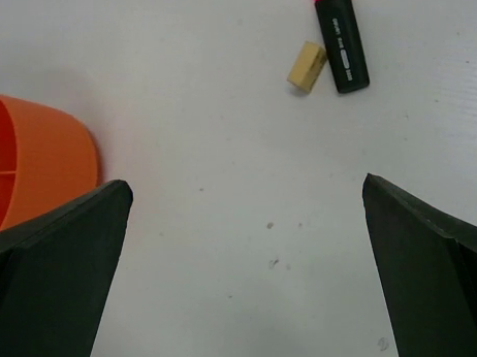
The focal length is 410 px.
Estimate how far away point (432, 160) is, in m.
0.26
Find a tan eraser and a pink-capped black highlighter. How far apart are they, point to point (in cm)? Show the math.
Tan eraser: pixel (307, 66), depth ~ 29.3 cm
Pink-capped black highlighter: pixel (339, 38), depth ~ 29.1 cm
Difference across the image ~ 3.0 cm
Depth difference = 29.3 - 29.1 = 0.2 cm
Straight-line distance = sqrt(difference across the image**2 + depth difference**2) = sqrt(3.0**2 + 0.2**2) = 3.0 cm
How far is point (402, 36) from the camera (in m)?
0.28
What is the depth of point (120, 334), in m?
0.36
